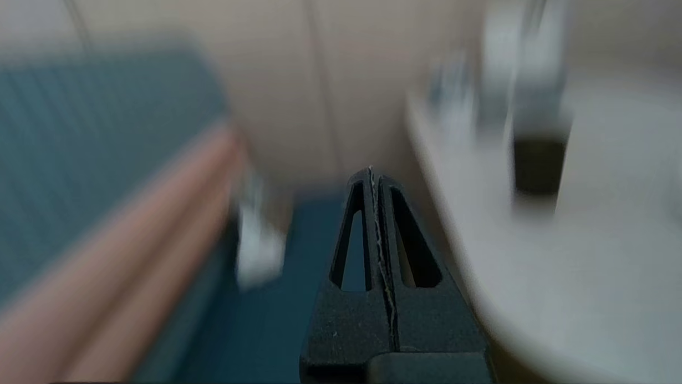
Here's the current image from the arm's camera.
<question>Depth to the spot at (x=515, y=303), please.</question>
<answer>382 millimetres</answer>
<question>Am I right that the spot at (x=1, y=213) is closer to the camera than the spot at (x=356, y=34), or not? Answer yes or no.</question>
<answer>Yes</answer>
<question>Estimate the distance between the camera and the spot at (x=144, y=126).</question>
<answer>891 millimetres</answer>
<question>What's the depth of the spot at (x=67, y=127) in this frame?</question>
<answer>682 millimetres</answer>
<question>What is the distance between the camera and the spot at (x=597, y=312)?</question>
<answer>355 millimetres</answer>
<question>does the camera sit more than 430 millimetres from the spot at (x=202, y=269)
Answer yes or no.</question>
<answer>Yes</answer>
